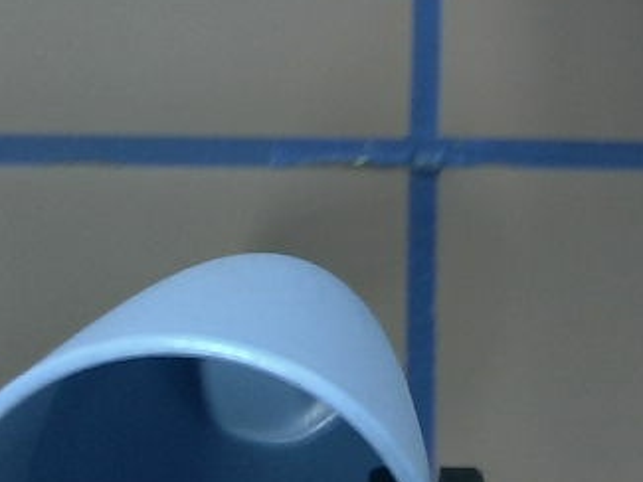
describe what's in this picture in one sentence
A light-blue, cup-like container fills the lower left, over a grey-beige surface marked with crossing strips of blue tape.
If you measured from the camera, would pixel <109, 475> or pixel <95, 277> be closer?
pixel <109, 475>
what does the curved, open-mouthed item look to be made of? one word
Plastic
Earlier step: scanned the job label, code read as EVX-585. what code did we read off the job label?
The job label code was EVX-585.
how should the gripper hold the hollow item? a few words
Gently, by the rim
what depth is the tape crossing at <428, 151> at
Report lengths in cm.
30.4
